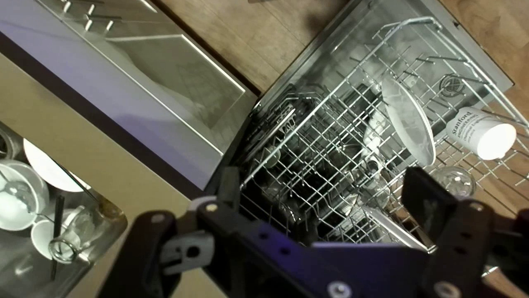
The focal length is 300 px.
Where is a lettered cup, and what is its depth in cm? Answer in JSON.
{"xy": [467, 124], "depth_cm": 62.8}
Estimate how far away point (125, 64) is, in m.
0.683
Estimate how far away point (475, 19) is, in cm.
110.5
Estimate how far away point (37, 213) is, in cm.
68.8
